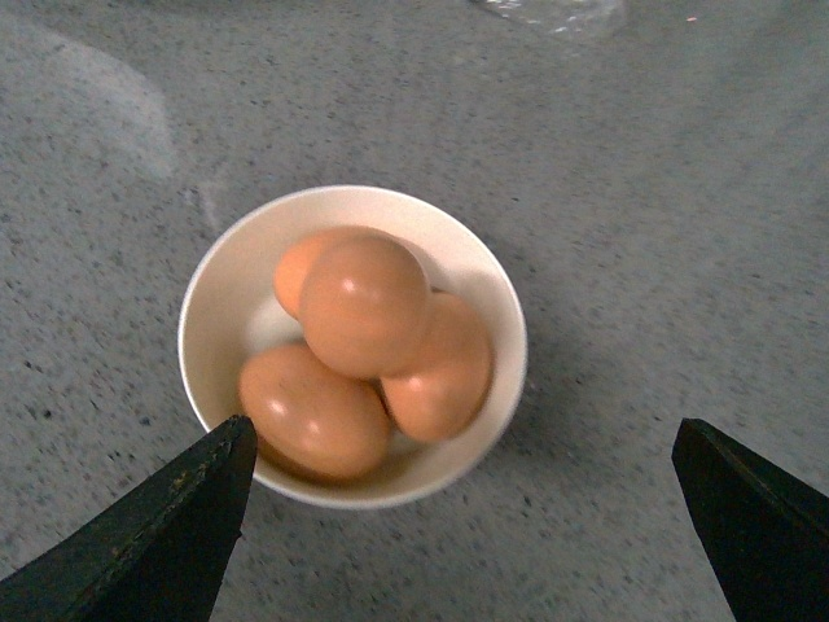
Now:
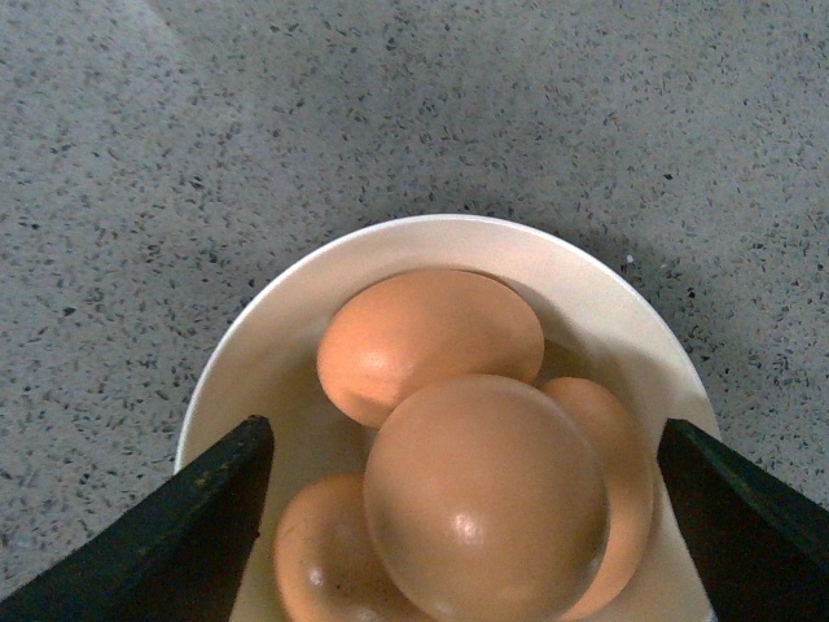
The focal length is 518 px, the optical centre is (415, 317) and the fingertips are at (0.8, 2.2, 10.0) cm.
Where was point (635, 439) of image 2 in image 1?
[476, 325]
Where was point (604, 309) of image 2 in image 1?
[453, 247]
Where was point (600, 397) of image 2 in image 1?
[453, 301]
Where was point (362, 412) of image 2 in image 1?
[294, 300]
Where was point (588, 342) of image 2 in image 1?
[450, 275]
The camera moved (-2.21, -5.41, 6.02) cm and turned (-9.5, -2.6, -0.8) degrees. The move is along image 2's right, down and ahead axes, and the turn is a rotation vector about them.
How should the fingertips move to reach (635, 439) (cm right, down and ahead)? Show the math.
Same point in image 1: (476, 325)
Lens distortion: small
Without the rotation = (476, 325) rotated by (9.5, 2.6, 0.8) degrees = (501, 239)
Disparity in y = 239 - 439 = -200 px
Pixels from centre = 239 - 317 = -78 px
Depth = (focal length · move down - pixels from centre · move ahead) / disparity = (518 · (-5.41) - (-78) · 6.02) / (-200) = (-2802.38 - (-469.56)) / (-200) = -2332.82 / (-200) = 11.7 cm
Right of the camera = (x - centre x) · depth / focal length = (635 - 415) · 11.7 / 518 = 5.0 cm
Down from the camera = (y - centre y) · depth / focal length = (439 - 317) · 11.7 / 518 = 2.8 cm
Offset = (right, down, depth) - fingertips = (5.0, 2.8, 11.7) - (0.8, 2.2, 10.0) = (4.2, 0.6, 1.7) cm
Would the fingertips close on that exact spot? maybe
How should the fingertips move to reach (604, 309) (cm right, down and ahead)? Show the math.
Same point in image 1: (453, 247)
Lens distortion: small
Without the rotation = (453, 247) rotated by (9.5, 2.6, 0.8) degrees = (480, 157)
Disparity in y = 157 - 309 = -152 px
Pixels from centre = 157 - 317 = -160 px
Depth = (focal length · move down - pixels from centre · move ahead) / disparity = (518 · (-5.41) - (-160) · 6.02) / (-152) = (-2802.38 - (-963.2)) / (-152) = -1839.18 / (-152) = 12.1 cm
Right of the camera = (x - centre x) · depth / focal length = (604 - 415) · 12.1 / 518 = 4.4 cm
Down from the camera = (y - centre y) · depth / focal length = (309 - 317) · 12.1 / 518 = -0.2 cm
Offset = (right, down, depth) - fingertips = (4.4, -0.2, 12.1) - (0.8, 2.2, 10.0) = (3.6, -2.4, 2.1) cm
Would the fingertips close on that exact spot? no
